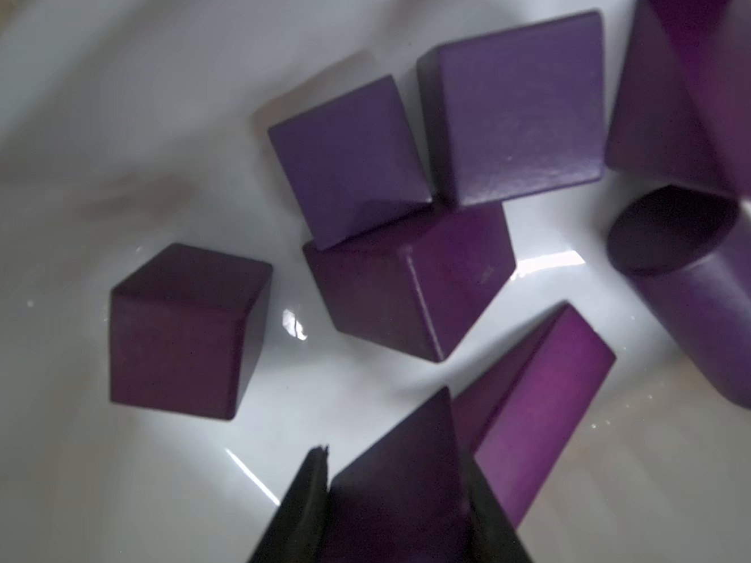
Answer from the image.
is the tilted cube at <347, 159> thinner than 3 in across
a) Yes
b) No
a)
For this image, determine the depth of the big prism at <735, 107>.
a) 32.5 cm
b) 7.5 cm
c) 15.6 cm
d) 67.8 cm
b)
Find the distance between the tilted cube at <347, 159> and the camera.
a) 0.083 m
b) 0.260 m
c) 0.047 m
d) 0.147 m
a)
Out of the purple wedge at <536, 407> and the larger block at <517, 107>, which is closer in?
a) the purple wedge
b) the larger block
b)
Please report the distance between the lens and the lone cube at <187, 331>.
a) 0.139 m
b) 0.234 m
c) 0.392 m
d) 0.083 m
d)
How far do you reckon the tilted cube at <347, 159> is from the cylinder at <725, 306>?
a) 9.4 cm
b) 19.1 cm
a)
